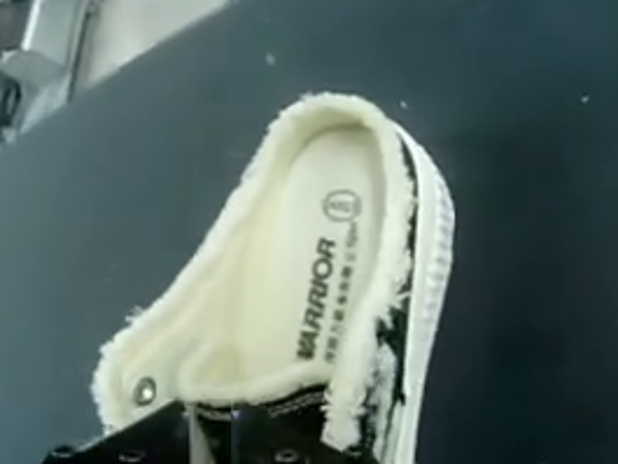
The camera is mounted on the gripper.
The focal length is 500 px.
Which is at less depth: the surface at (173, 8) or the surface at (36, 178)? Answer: the surface at (36, 178)
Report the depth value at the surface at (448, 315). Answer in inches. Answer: 7.5 inches
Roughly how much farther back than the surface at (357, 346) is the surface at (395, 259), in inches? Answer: 0.8 inches
